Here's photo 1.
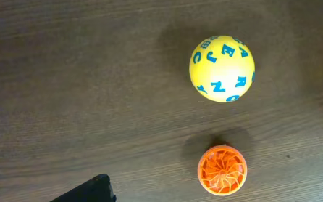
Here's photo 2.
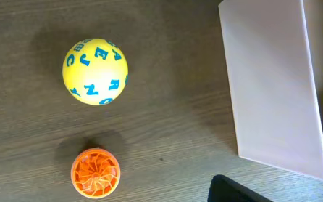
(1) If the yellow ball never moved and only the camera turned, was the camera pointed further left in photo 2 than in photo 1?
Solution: No
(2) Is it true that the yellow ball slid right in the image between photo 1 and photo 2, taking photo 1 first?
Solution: No
